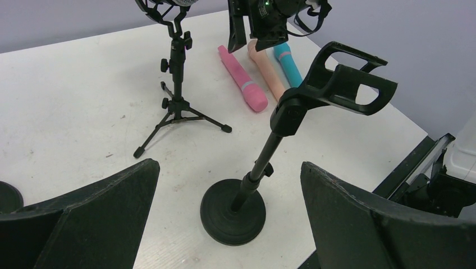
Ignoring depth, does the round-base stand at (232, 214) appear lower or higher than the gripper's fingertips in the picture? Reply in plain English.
In the picture, the round-base stand at (232, 214) appears lower than the gripper's fingertips.
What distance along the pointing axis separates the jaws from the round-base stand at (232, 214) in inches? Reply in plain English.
3.0 inches.
